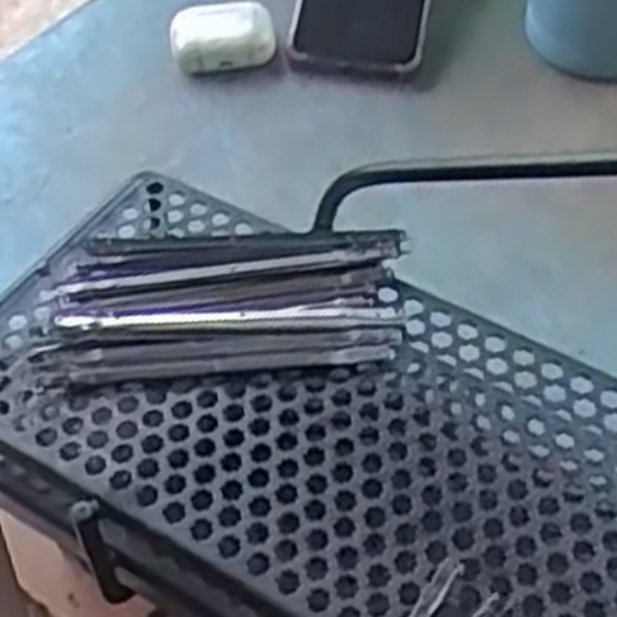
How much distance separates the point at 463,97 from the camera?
0.622m

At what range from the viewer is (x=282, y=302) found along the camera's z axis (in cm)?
42.7

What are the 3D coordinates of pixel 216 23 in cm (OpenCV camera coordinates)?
(-5.4, -16.7, 64.6)

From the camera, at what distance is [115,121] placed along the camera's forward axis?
614 millimetres

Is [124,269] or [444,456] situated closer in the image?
[444,456]

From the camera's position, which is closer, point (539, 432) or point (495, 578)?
point (495, 578)

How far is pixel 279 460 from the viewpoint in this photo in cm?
38.7

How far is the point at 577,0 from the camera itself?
59.4 cm

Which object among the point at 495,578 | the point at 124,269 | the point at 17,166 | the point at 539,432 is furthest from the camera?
the point at 17,166

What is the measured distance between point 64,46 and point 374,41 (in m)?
0.183

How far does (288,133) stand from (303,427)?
0.855 feet

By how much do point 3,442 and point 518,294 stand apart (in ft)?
0.867

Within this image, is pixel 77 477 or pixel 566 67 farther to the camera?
pixel 566 67

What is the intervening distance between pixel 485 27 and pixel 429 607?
0.402 metres

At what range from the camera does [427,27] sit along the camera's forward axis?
0.639m

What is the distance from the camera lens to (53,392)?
0.412 metres

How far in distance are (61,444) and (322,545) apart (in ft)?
0.344

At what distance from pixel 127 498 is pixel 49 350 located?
7.1 centimetres

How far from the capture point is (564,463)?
38.5 cm

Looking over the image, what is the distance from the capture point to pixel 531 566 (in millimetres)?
360

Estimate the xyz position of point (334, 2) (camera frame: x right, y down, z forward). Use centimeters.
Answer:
(1.5, -18.1, 65.2)

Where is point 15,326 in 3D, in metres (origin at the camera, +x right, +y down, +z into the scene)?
(-0.115, 0.007, 0.432)

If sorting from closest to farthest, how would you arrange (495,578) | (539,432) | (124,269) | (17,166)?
(495,578) < (539,432) < (124,269) < (17,166)
